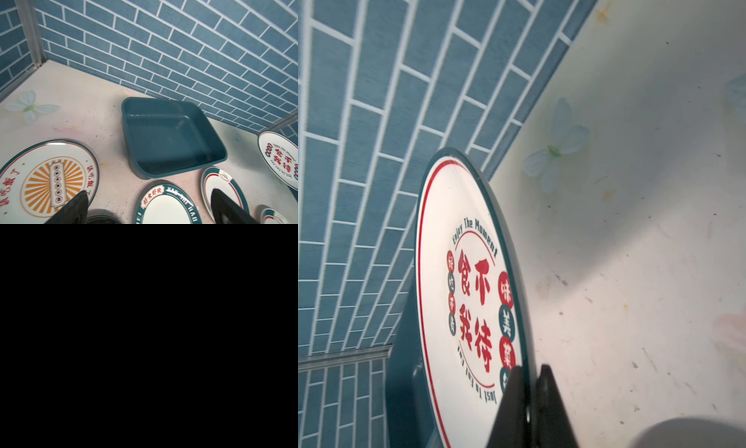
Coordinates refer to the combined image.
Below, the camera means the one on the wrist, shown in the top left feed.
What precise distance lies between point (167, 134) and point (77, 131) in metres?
0.295

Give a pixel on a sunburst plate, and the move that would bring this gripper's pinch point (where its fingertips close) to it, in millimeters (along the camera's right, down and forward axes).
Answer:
[42,180], offset (-227, 78, 166)

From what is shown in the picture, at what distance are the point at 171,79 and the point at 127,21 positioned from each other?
258mm

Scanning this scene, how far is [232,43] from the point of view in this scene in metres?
0.461

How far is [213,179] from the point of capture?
41.6cm

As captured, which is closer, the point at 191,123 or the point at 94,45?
the point at 94,45

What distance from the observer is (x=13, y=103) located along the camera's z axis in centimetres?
34.1

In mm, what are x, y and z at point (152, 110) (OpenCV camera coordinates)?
(14, 0, 489)

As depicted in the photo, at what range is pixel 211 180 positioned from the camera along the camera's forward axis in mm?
411

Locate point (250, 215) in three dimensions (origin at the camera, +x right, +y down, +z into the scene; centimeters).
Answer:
(33.9, 32.0, 39.3)

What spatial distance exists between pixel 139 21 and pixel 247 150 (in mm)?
715

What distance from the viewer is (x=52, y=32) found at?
463 millimetres

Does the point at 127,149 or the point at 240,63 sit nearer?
the point at 127,149

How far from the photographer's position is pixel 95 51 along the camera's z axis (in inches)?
19.69

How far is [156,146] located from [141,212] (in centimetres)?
18.0

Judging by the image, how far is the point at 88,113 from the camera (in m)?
0.407

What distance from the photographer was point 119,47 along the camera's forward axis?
0.485 m

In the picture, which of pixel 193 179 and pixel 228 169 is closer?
pixel 193 179

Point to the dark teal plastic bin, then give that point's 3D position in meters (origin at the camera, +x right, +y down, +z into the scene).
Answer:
[172,135], at (0.090, 0.088, 0.473)
